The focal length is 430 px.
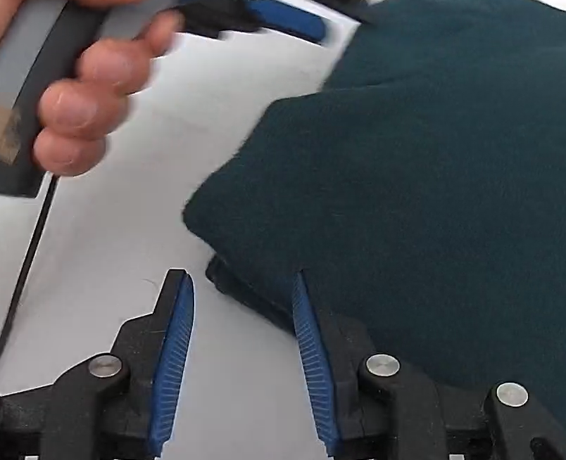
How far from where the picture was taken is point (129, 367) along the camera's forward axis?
0.08 m

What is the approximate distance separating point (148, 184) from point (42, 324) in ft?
0.33

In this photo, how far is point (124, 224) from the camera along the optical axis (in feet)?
0.75

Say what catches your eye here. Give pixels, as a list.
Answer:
- black cable (28,262)
- garment (499,179)

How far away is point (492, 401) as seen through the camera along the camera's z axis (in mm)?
78

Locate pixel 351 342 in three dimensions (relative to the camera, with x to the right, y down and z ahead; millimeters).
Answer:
(16, 26, 96)

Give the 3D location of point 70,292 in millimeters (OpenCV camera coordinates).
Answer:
(-111, 36, 210)

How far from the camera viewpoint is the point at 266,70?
27.9cm

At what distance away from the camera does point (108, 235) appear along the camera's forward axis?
0.23 meters

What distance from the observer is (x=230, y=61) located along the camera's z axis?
293 mm

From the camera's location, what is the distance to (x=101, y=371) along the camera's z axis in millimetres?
77

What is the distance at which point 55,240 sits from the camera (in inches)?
9.17

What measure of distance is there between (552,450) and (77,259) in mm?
228

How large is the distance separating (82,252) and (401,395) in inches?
7.73
